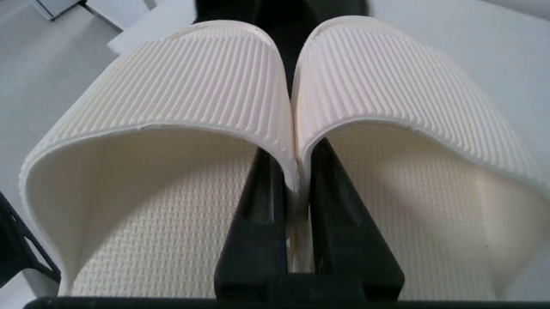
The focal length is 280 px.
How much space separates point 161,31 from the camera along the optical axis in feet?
1.380
